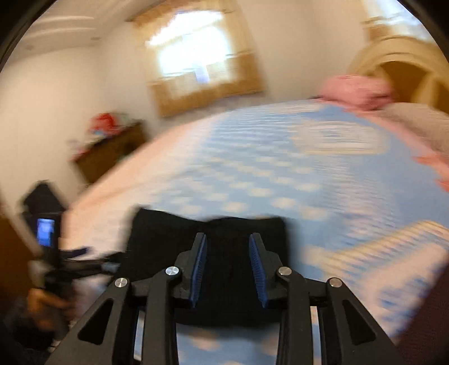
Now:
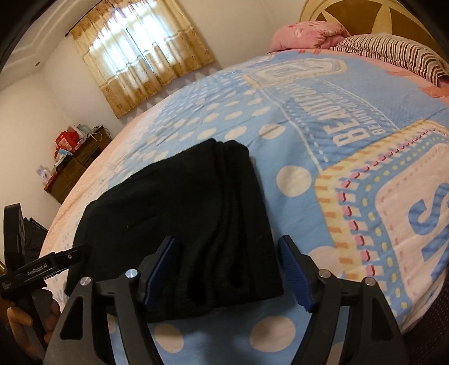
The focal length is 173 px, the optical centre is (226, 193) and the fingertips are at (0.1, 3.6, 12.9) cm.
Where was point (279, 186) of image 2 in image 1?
[302, 258]
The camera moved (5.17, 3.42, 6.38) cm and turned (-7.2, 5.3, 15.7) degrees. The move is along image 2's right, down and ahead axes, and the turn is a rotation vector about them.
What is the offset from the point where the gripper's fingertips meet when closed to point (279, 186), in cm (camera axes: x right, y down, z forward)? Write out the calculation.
Match in image 1: (302, 258)
Lens distortion: too large to triangulate
Depth by eye ≈ 13.5 cm
Right of the camera ≈ 4.3 cm
Down from the camera ≈ -0.6 cm
From the fingertips = (right, down, depth) - fingertips = (4.3, -0.6, 13.5) - (0.1, 3.6, 12.9) = (4.2, -4.2, 0.6) cm
Between the fingers? no
